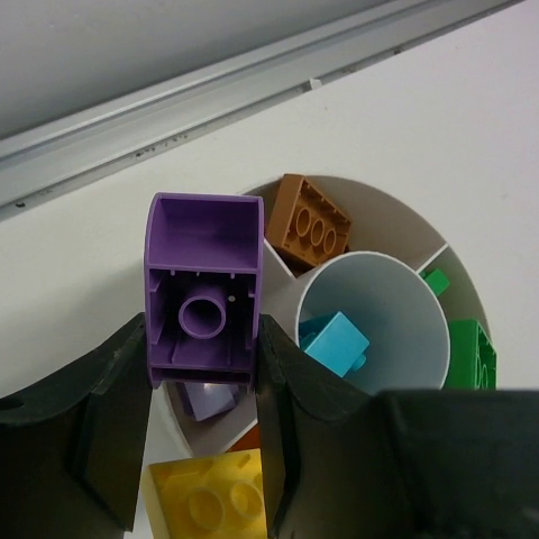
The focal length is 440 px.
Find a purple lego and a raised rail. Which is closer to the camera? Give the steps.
Purple lego: at (204, 270), depth ≈ 12.5 cm
Raised rail: at (138, 124), depth ≈ 30.7 cm
Compare the depths: 12.5 < 30.7
Answer: purple lego
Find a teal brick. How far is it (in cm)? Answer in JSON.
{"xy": [338, 343], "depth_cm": 17.9}
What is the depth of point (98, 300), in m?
0.252
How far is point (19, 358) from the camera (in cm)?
23.5
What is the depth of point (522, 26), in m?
0.398
